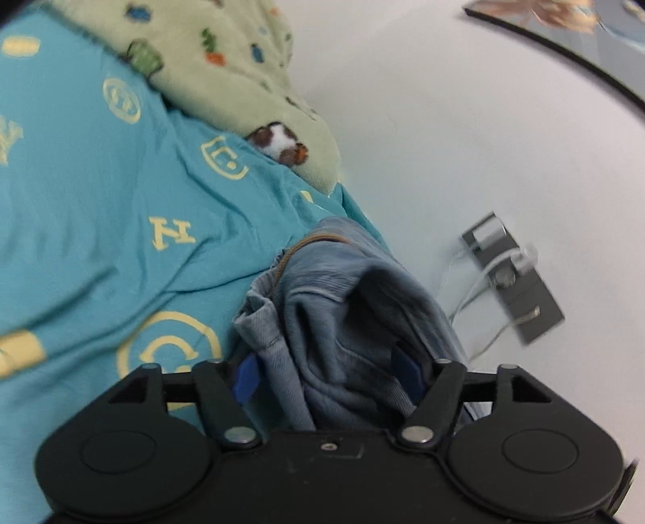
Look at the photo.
### Which is closer: the turquoise sheet at [101, 226], the surface at [404, 365]?
It looks like the surface at [404, 365] is nearer.

### Guess how far the surface at [186, 254] is from the lens. No need to be exact.
Estimated at 9 inches.

### Quick one: depth of the surface at [80, 377]? No need to be exact.
Roughly 4 inches from the viewpoint.

### How far off is the turquoise sheet at [101, 226] from the surface at [506, 102]? No need to be exact.
I get 30 inches.

### Work out whether the surface at [126, 78] or the surface at [506, 102] is the more distant one.
It would be the surface at [506, 102].

### Tell me how far into the scene the surface at [255, 109] sits, measured from the camera. No need to be exact.
It's roughly 16 inches from the lens.

### Quick sanity check: the surface at [352, 110] more than 75 inches out from the camera? (yes/no)
No.

